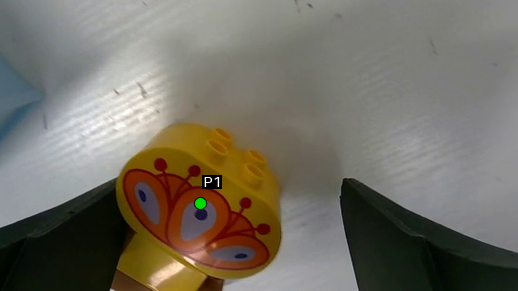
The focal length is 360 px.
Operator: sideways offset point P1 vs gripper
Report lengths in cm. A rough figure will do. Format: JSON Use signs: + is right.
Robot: {"right_cm": -1}
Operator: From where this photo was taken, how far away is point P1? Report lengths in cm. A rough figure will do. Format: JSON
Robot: {"estimate_cm": 11}
